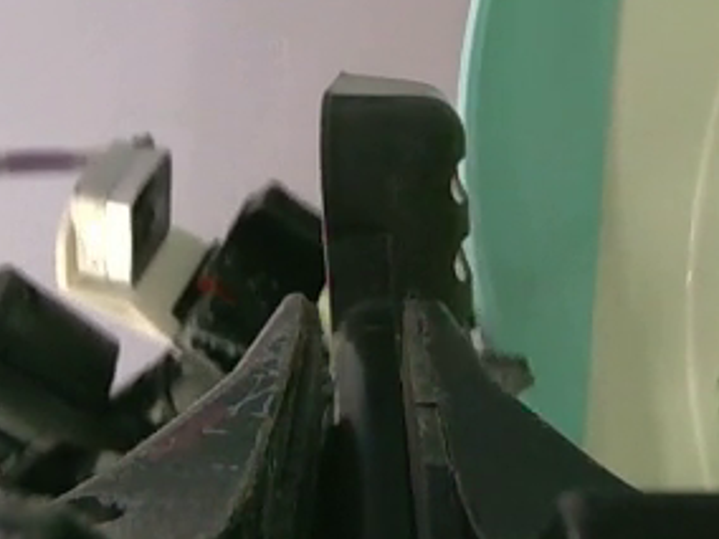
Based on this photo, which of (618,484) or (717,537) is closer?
(717,537)

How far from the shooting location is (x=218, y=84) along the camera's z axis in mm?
810

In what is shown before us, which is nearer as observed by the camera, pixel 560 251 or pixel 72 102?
pixel 560 251

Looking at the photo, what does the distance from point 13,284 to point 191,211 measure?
42.4 cm

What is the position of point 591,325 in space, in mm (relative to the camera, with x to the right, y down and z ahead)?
(96, 23, 411)

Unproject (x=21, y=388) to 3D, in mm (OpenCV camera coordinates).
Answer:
(-131, 46, 396)

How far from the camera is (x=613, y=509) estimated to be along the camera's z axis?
0.117 feet

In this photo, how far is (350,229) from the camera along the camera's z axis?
7.08 inches

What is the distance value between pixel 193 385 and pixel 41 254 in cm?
47.4

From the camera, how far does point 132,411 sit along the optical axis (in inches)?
16.03

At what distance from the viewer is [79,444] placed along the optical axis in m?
0.400

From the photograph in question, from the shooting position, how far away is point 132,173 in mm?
363

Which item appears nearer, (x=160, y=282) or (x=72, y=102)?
(x=160, y=282)

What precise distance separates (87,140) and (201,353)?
0.488m

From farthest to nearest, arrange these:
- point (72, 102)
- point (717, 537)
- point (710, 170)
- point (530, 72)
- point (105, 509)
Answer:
point (72, 102), point (710, 170), point (530, 72), point (105, 509), point (717, 537)

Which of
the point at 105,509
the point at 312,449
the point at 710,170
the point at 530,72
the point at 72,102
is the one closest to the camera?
the point at 105,509

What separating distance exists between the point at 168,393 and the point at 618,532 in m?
0.373

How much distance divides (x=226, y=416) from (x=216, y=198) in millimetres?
736

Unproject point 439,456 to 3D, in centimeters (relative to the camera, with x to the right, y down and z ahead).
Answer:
(0.7, 1.6, 8.9)

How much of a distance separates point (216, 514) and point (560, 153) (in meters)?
0.334

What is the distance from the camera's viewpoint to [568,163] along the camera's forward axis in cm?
39.1

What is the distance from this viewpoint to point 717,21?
39.3 cm

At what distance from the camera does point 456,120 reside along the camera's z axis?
0.187m
